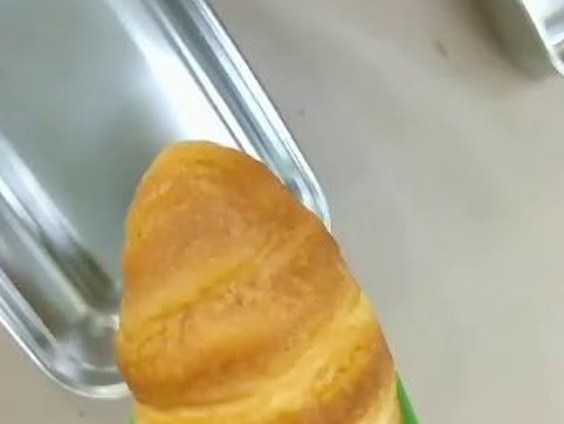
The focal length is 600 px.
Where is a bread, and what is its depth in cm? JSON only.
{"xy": [255, 361], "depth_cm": 9.6}
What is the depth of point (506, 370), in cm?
30.8
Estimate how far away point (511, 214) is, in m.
0.28
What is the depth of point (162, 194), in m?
0.10
